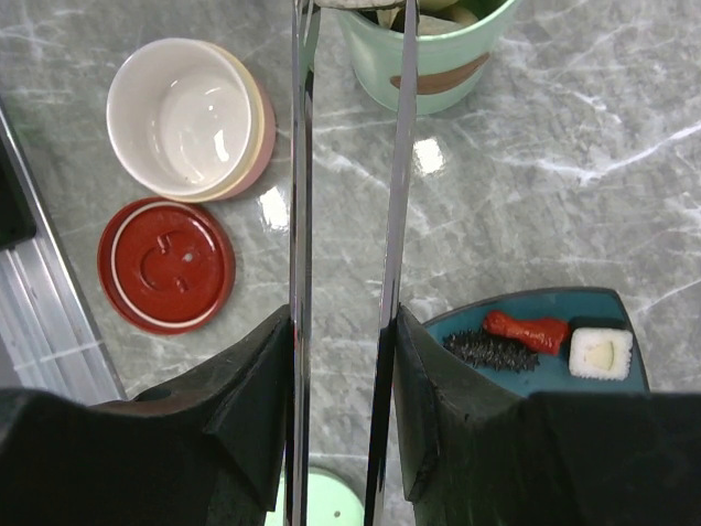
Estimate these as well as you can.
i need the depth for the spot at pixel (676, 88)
31.3 centimetres

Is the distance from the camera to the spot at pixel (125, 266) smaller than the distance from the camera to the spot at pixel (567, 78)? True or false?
false

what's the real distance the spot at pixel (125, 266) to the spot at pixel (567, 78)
39.0 centimetres

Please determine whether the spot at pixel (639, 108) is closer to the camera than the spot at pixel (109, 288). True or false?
true

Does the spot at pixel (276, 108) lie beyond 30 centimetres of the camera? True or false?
true

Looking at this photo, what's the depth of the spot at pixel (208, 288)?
37.0 centimetres

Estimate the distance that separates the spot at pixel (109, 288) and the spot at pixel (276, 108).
21.1 centimetres

